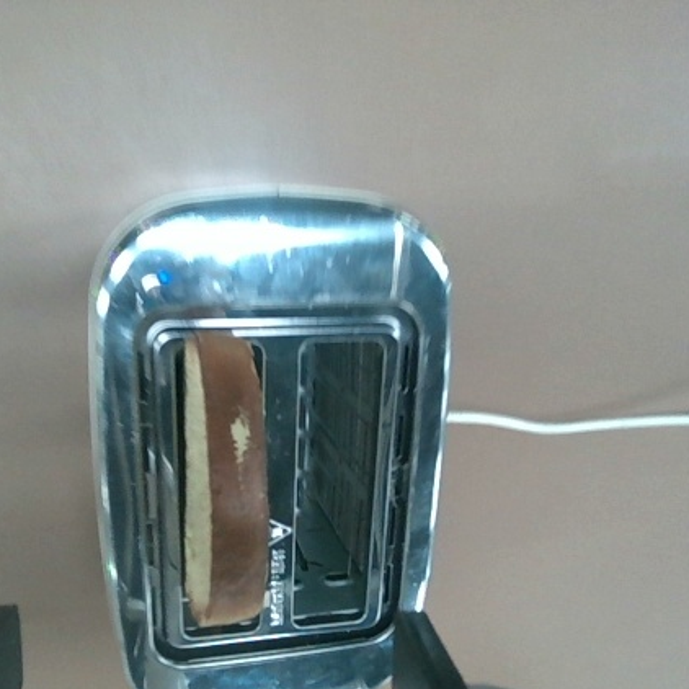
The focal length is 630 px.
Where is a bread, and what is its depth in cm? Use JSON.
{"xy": [224, 428], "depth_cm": 20.0}
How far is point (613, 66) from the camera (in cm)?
43.5
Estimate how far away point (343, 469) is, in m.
0.324
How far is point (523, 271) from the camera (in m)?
0.467
